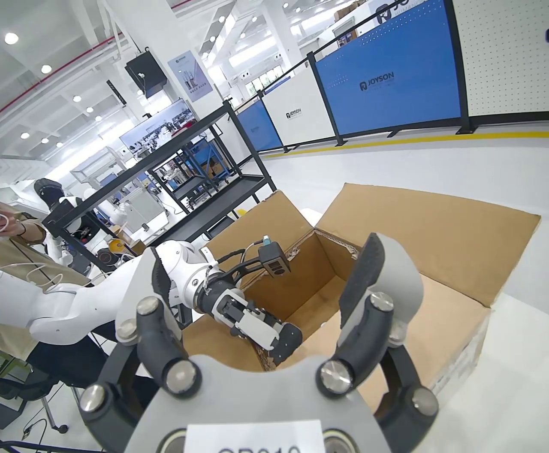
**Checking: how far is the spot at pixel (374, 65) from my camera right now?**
184 cm

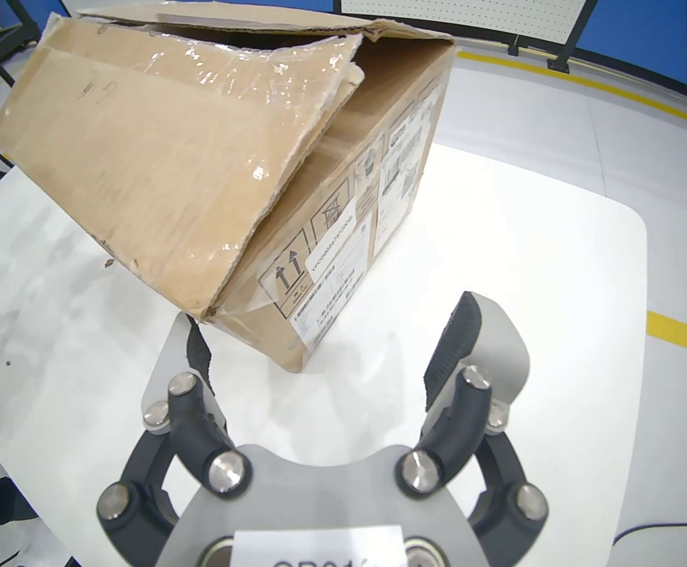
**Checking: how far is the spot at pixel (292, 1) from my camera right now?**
167 cm

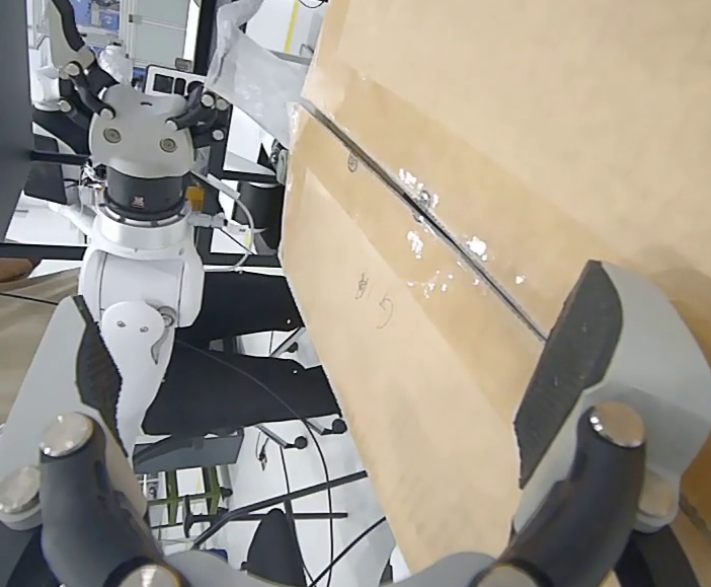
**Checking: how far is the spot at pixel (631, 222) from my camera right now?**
11 cm

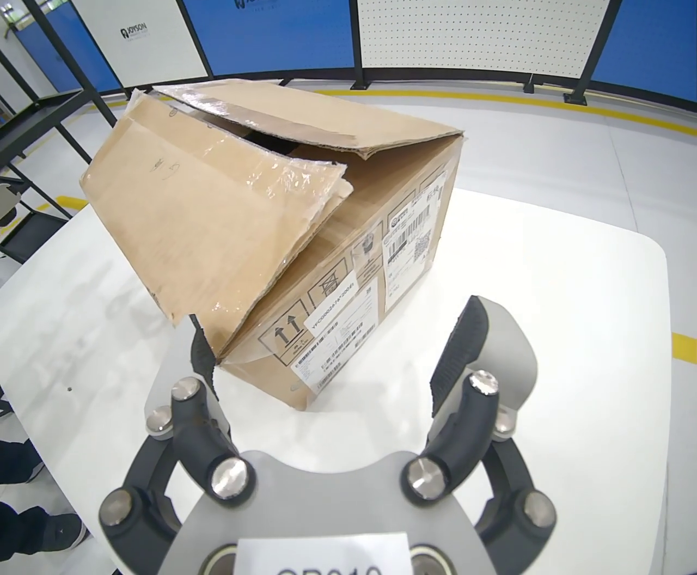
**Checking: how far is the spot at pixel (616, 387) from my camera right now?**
23 cm

